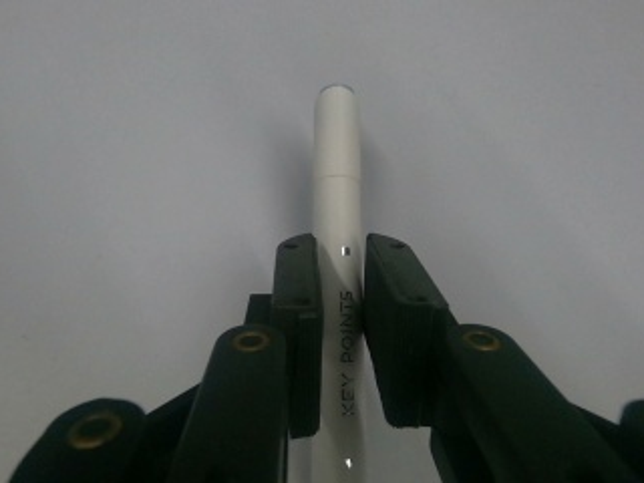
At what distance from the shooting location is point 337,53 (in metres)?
0.16

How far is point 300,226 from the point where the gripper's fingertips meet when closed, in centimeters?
2.8

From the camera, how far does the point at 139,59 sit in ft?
0.51

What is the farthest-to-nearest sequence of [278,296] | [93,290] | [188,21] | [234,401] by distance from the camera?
[188,21] > [93,290] > [278,296] > [234,401]

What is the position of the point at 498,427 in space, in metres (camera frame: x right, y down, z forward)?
(0.020, 0.022, 0.052)

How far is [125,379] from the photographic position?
0.12 m

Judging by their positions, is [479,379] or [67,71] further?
[67,71]

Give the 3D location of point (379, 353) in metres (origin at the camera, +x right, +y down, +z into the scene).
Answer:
(0.010, 0.020, 0.080)

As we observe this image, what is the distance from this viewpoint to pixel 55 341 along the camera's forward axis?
0.386 ft

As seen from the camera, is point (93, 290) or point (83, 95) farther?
point (83, 95)

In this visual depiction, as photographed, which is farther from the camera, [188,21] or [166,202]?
[188,21]

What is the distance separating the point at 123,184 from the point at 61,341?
0.05 m

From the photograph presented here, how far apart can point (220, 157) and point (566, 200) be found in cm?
11.4

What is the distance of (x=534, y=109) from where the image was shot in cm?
16.1

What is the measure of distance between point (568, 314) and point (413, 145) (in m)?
0.07

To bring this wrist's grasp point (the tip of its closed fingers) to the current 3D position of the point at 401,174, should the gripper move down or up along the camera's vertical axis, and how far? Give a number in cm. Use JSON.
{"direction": "up", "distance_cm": 2.9}

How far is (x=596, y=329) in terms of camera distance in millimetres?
132

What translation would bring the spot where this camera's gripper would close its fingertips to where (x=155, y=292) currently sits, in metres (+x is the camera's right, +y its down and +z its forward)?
(-0.050, 0.009, 0.012)

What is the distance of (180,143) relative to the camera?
5.69 inches

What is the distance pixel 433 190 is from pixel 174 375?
0.10m

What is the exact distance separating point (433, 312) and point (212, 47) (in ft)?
0.45

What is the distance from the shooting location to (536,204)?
5.76 inches

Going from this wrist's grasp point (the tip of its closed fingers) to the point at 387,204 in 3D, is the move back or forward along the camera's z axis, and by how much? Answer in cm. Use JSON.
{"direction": "forward", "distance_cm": 2.9}

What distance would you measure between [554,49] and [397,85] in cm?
6.6

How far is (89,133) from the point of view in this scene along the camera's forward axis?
0.14 meters

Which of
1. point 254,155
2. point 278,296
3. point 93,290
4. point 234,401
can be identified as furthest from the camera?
point 254,155

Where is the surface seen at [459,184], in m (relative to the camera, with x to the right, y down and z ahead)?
(0.045, -0.019, 0.147)
